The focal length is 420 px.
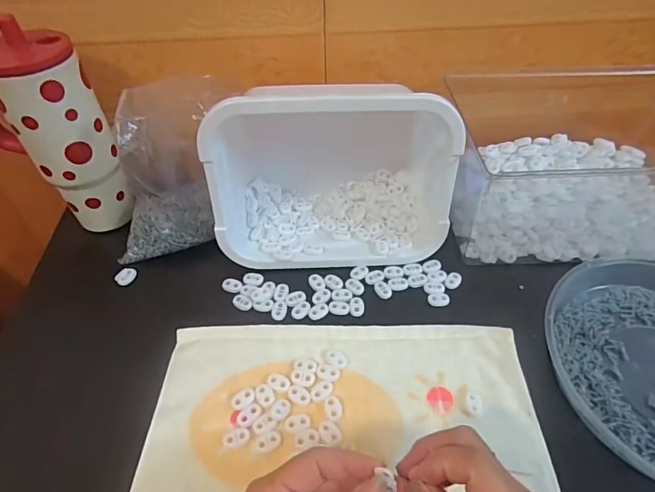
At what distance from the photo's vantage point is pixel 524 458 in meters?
0.34

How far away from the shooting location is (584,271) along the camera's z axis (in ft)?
1.44

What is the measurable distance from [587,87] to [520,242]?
257 millimetres

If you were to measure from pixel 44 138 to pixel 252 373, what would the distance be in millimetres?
313

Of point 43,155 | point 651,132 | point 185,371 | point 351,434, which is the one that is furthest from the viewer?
point 651,132

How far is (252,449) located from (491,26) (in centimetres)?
50.8

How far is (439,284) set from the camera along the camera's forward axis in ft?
1.53

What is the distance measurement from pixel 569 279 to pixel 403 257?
17.3cm

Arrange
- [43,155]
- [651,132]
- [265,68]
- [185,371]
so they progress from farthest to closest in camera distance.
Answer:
[651,132], [265,68], [43,155], [185,371]

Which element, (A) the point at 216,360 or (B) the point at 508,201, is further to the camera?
(B) the point at 508,201

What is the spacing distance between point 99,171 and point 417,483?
451 millimetres

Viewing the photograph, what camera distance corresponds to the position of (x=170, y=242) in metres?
0.49

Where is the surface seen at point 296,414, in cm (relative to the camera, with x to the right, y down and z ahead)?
(-2.7, 14.7, 36.8)

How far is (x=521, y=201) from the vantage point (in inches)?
20.18

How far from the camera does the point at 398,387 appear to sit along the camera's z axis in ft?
1.27

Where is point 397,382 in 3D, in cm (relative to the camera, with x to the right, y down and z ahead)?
(6.5, 12.7, 39.0)

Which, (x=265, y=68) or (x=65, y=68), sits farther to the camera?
(x=265, y=68)

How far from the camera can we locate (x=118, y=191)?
0.52 metres

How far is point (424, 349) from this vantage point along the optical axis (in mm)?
413

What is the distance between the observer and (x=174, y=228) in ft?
1.62

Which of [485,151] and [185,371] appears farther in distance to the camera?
[485,151]

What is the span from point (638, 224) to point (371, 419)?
1.340 feet

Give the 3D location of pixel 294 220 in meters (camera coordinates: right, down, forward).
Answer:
(-0.041, -0.032, 0.522)
